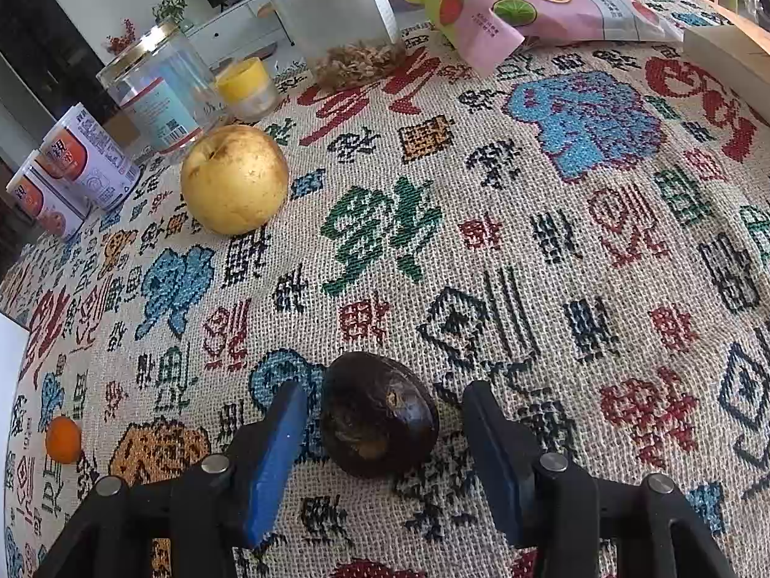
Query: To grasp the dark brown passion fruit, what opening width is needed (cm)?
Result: 3.6
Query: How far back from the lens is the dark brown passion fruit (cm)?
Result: 10.4
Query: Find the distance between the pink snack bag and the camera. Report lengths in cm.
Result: 17.9
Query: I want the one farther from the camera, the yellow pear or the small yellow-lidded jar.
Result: small yellow-lidded jar
